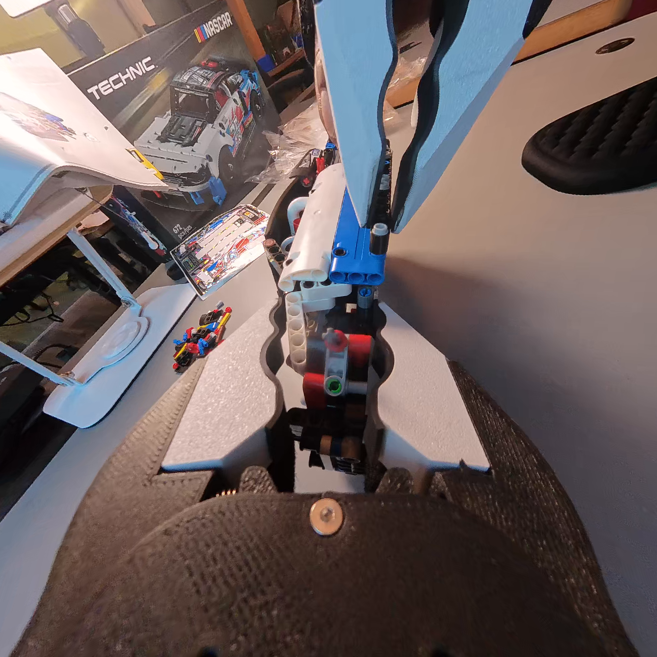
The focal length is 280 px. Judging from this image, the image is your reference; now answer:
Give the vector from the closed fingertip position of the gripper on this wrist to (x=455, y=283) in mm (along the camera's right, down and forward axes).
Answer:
(104, -23, 74)

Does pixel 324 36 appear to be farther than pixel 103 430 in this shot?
No

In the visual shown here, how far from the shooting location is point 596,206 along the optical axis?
21.7 cm

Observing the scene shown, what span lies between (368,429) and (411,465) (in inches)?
0.63

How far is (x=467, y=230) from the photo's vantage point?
25.9 cm

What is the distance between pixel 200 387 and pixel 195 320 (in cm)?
30.9

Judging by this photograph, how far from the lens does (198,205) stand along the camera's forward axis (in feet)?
1.74

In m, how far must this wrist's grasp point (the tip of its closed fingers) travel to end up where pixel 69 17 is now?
0.62

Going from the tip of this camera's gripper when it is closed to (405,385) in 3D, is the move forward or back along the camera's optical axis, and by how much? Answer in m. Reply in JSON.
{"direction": "back", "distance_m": 0.069}

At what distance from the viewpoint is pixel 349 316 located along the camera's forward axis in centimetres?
12.3

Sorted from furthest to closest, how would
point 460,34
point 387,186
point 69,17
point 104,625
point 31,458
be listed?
1. point 69,17
2. point 31,458
3. point 387,186
4. point 460,34
5. point 104,625

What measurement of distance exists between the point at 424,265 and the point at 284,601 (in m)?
0.25

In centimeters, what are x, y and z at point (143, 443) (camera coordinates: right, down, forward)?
(-4.5, 2.8, 6.7)

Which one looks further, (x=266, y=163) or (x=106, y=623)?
(x=266, y=163)

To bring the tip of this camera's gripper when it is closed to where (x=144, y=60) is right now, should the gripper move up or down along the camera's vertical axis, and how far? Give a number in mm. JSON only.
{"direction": "up", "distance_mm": 401}

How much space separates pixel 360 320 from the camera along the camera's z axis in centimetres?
12.2

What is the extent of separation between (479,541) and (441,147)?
0.11 metres

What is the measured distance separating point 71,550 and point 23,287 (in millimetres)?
1798

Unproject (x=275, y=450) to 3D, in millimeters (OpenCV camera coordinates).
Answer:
(-14, 33, 74)

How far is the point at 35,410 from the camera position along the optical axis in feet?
1.24

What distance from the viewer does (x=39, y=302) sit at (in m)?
2.17

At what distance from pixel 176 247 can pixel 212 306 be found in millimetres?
219

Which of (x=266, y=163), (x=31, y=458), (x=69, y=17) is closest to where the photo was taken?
(x=31, y=458)

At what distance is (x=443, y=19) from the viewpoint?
9.0cm

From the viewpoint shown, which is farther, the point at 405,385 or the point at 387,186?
the point at 387,186

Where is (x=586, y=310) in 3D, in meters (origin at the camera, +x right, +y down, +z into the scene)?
(0.161, -0.011, 0.172)

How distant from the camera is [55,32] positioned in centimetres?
39.9
